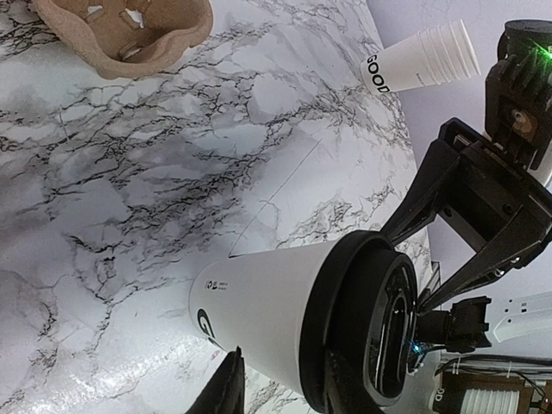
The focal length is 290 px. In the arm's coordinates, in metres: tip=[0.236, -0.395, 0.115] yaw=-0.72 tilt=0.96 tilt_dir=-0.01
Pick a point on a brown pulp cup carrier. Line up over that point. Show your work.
Brown pulp cup carrier: pixel (125, 38)
Going straight down, the gripper lands at: (161, 314)
Gap right in the picture ≈ -0.044 m
Gap up in the picture ≈ 0.184 m
Picture right, in the arm's axes = (cos(yaw), sin(yaw)) = (cos(-0.72), sin(-0.72)) = (0.752, -0.659)
Picture up, in the arm's axes = (-sin(yaw), cos(yaw)) = (0.659, 0.752)
Move = gap right × picture right + gap up × picture up = -0.044 × (0.752, -0.659) + 0.184 × (0.659, 0.752) = (0.088, 0.167) m
New position = tip + move = (0.236, -0.395) + (0.088, 0.167) = (0.324, -0.228) m
Distance to move = √(0.088² + 0.167²) = 0.189 m
Lined up to begin with (within 0.02 m)? 0.189 ≥ 0.02, so no
